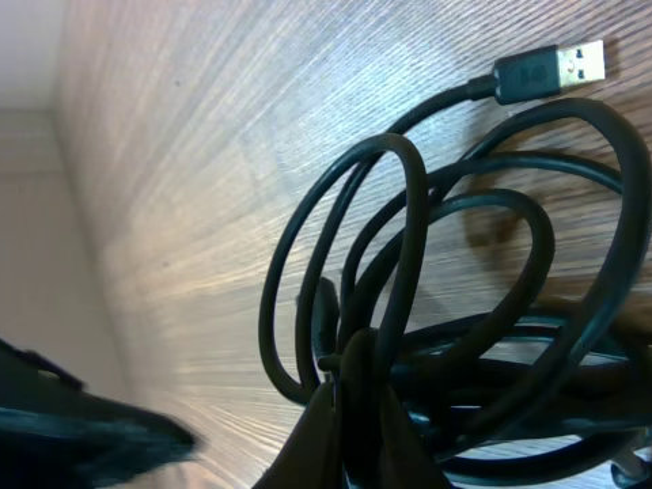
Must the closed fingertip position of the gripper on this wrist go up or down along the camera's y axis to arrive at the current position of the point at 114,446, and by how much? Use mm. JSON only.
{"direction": "down", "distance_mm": 23}

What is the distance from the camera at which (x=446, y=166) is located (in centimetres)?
16.3

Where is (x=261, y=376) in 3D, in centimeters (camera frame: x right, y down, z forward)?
(-5.2, 10.8, 36.5)

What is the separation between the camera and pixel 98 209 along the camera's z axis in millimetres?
683

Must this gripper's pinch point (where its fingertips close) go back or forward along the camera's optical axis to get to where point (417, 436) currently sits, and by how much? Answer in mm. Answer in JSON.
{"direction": "back", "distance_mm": 27}

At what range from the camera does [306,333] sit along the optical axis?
0.154 metres

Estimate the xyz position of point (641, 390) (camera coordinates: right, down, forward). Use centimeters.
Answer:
(8.2, 3.8, 10.7)

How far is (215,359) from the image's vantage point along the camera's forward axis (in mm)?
438

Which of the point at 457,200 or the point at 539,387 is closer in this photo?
the point at 539,387

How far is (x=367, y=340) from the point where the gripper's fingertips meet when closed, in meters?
0.014

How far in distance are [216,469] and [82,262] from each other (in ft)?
1.522

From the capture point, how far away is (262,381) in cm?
36.5

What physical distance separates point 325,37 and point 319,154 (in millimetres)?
59

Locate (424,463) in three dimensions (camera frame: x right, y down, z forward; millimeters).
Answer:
(14, 30, 60)

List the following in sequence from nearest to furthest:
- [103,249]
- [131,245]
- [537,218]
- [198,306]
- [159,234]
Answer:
[537,218], [198,306], [159,234], [131,245], [103,249]

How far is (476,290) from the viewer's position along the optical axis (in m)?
0.181

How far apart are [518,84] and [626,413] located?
0.101m

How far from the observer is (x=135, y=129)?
18.65 inches

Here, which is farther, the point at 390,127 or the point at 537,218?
the point at 390,127

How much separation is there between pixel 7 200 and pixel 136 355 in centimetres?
33.3

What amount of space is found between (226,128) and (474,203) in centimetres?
21.7

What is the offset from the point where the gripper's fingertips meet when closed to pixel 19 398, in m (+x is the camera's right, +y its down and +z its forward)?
(-0.089, 0.007, 0.030)

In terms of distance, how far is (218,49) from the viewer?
304mm

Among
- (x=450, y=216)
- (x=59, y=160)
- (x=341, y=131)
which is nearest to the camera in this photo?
(x=450, y=216)

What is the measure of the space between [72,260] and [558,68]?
83.2 cm

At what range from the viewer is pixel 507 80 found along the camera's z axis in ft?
0.458

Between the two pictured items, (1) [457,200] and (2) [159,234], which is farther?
(2) [159,234]
